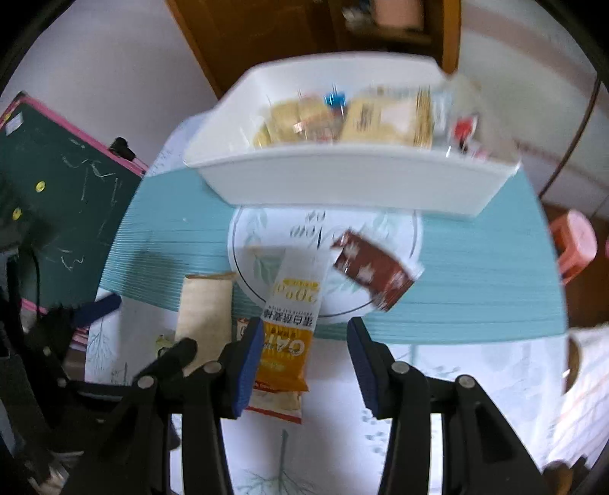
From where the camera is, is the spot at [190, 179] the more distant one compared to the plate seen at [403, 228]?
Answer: yes
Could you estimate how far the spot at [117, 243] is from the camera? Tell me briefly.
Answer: Relative to the camera, the spot at [117, 243] sits at a depth of 30.3 centimetres.
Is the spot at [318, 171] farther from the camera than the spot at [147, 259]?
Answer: no
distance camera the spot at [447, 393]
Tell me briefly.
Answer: The depth of the spot at [447, 393] is 6.4 centimetres.
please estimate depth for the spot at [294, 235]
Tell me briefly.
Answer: The spot at [294, 235] appears at a camera distance of 23.0 centimetres.
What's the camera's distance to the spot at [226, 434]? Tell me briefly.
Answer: Relative to the camera, the spot at [226, 434] sits at a depth of 16.3 centimetres.
